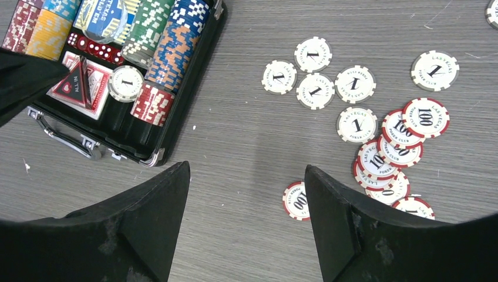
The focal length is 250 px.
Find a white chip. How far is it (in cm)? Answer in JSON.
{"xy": [355, 80], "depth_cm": 25.8}
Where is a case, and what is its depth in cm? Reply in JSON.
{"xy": [140, 142], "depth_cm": 30.4}
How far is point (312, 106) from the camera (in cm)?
26.8
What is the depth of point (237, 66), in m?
0.297
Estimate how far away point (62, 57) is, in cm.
33.7
